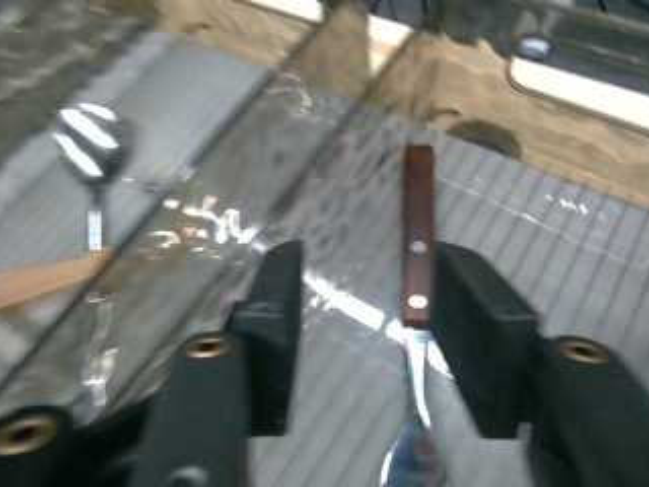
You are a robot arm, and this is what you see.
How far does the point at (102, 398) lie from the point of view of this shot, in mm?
Approximately 177 mm

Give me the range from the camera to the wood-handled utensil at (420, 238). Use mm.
Approximately 207 mm

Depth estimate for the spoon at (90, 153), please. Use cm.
Approximately 24.8 cm

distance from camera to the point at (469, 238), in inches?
Approximately 8.5 in

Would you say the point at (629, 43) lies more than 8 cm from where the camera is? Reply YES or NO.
YES

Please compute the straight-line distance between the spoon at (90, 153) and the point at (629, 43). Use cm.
Approximately 26.7 cm

